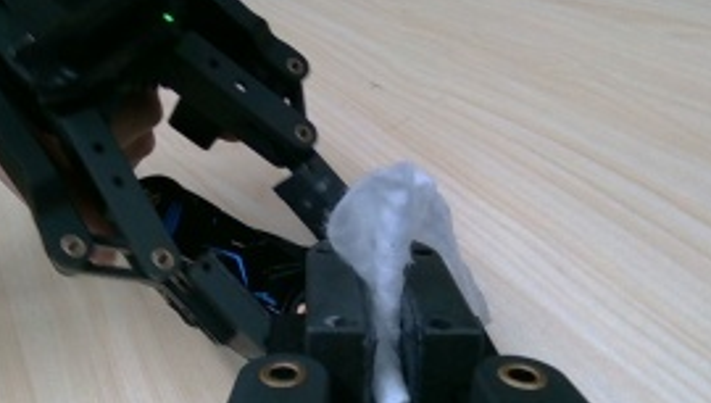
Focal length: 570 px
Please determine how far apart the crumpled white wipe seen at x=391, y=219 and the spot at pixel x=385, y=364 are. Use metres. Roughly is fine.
approx. 0.02 m

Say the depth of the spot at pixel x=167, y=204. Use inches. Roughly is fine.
approx. 7 in

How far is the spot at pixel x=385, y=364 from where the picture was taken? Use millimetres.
approx. 84 mm

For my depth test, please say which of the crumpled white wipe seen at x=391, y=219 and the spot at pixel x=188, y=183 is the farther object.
the spot at pixel x=188, y=183

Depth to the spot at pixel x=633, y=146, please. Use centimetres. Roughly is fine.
approx. 28 cm

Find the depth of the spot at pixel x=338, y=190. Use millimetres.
approx. 178 mm

